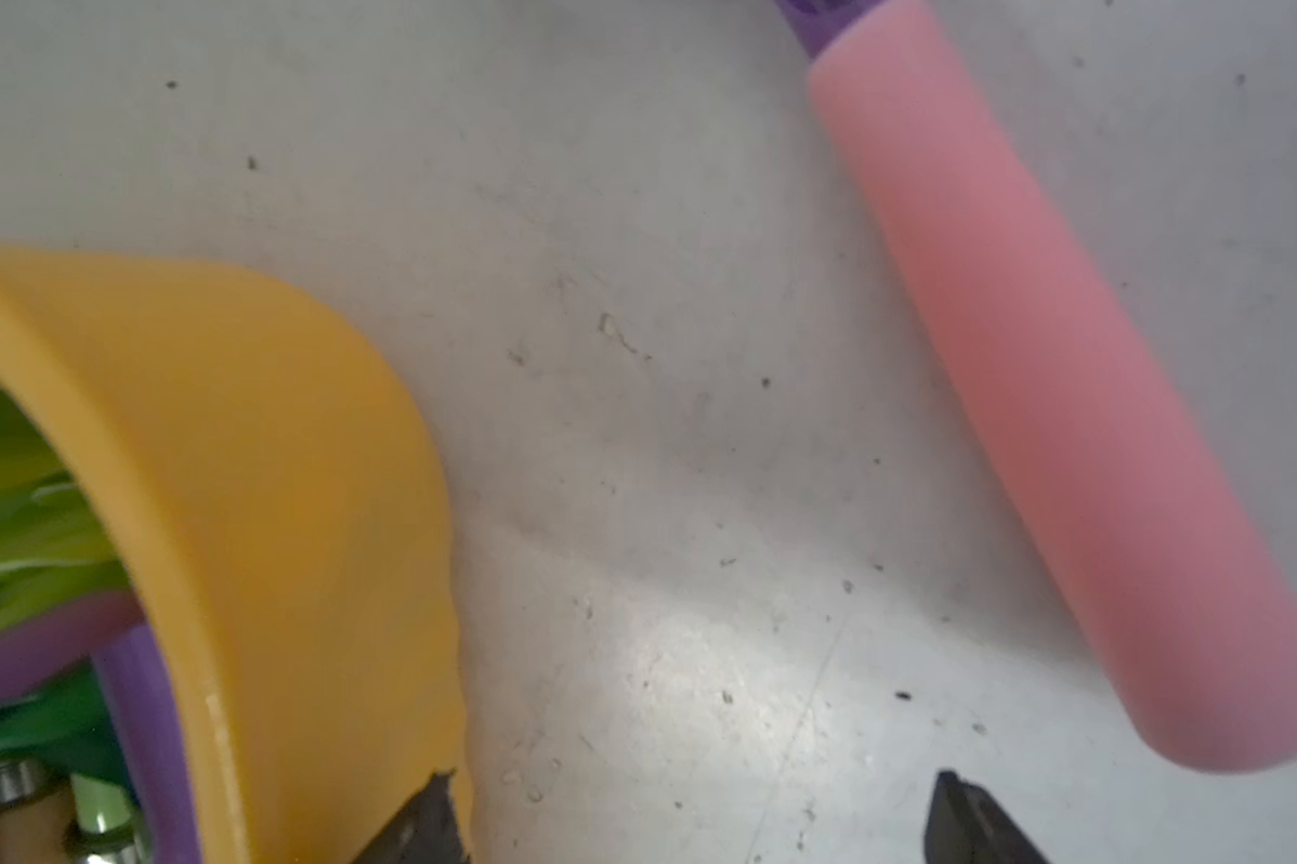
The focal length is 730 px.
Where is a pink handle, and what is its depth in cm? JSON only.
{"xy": [1215, 657], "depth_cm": 9.1}
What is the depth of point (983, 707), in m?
0.120
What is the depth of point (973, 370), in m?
0.094
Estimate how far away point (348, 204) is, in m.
0.123
